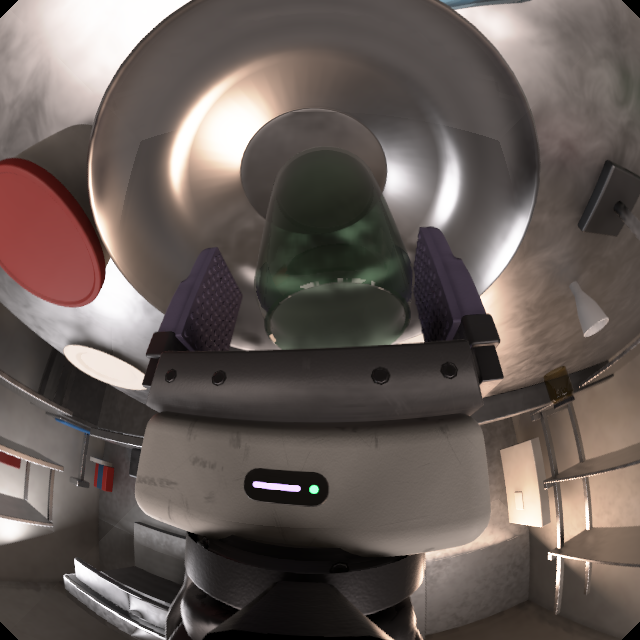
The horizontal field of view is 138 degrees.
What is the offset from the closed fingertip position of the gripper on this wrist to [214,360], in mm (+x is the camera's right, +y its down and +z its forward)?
(-30, 40, -56)

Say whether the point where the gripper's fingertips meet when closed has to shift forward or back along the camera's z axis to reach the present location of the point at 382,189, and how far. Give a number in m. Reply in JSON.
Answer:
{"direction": "forward", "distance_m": 0.062}

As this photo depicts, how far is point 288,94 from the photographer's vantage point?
12.2 centimetres

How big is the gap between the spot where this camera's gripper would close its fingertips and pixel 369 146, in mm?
108

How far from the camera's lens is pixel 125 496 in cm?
192.5

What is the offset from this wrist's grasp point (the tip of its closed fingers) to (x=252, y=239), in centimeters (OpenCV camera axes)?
(-5.8, -4.2, 8.9)

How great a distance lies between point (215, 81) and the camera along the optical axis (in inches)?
3.86

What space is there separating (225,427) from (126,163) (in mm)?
147

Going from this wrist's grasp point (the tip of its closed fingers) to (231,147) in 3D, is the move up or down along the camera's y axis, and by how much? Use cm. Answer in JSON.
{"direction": "up", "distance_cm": 9.2}

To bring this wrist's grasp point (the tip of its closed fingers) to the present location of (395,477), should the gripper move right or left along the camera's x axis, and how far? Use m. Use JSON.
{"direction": "right", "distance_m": 0.016}

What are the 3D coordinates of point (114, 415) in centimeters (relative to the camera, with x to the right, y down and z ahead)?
(-136.5, 63.4, 131.0)

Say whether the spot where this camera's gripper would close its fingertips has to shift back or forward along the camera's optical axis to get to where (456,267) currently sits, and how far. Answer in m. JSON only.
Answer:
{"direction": "back", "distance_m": 0.040}

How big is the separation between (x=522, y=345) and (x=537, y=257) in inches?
11.80

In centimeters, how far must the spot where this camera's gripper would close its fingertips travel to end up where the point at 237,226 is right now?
11.4

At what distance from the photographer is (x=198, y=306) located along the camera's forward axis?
10.3 cm

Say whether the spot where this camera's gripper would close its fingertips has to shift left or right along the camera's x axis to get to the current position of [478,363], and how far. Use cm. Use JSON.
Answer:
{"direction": "right", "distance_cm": 4.7}

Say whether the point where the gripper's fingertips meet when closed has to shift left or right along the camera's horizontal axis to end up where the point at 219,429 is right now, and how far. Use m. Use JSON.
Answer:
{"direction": "left", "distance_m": 0.025}

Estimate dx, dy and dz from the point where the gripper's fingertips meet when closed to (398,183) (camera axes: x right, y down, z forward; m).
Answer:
(0.061, -0.078, 0.052)

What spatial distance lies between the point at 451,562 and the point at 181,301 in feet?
8.839

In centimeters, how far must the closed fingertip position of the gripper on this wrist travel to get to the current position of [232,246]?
11.9
